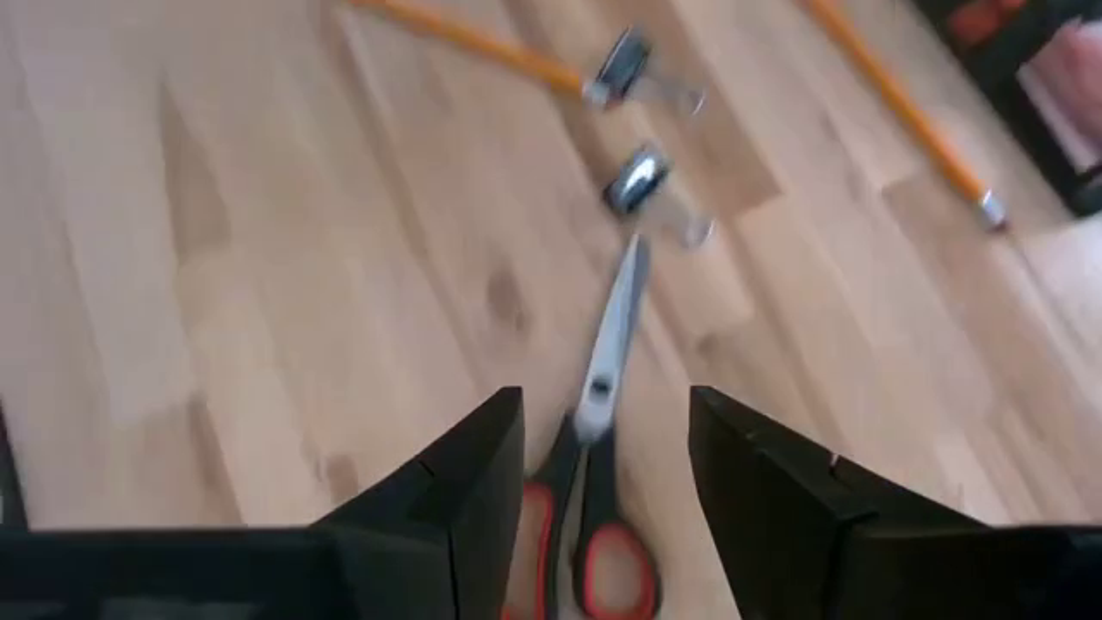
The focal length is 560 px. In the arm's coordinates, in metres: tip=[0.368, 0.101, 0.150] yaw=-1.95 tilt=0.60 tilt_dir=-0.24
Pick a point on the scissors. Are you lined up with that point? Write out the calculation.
Scissors: pixel (588, 431)
Where the gripper would land, going straight down: (616, 428)
Offset right in the picture: about -0.014 m
Offset up in the picture: about -0.001 m
Picture right, in the arm's axes = (cos(yaw), sin(yaw)) = (cos(-1.95), sin(-1.95)) = (-0.370, -0.929)
Picture up, in the arm's axes = (-sin(yaw), cos(yaw)) = (0.929, -0.370)
Move = offset right * picture right + offset up * picture up = -0.014 * (-0.370, -0.929) + (-0.001) * (0.929, -0.370) = (0.004, 0.013) m
Target = tip + move = (0.368, 0.101) + (0.004, 0.013) = (0.372, 0.114) m
Distance to move = sqrt(0.004^2 + 0.013^2) = 0.014 m
Lined up (within 0.02 m)? 0.014 < 0.02, so yes
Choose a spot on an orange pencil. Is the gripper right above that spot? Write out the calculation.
Orange pencil: pixel (973, 190)
Where the gripper would land, going straight down: (616, 428)
Offset right in the picture: about 0.181 m
Offset up in the picture: about 0.118 m
Picture right, in the arm's axes = (cos(yaw), sin(yaw)) = (cos(-1.95), sin(-1.95)) = (-0.370, -0.929)
Picture up, in the arm's axes = (-sin(yaw), cos(yaw)) = (0.929, -0.370)
Move = offset right * picture right + offset up * picture up = 0.181 * (-0.370, -0.929) + 0.118 * (0.929, -0.370) = (0.043, -0.212) m
Target = tip + move = (0.368, 0.101) + (0.043, -0.212) = (0.411, -0.111) m
Distance to move = sqrt(0.043^2 + (-0.212)^2) = 0.216 m
Lined up (within 0.02 m)? 0.216 >= 0.02, so no
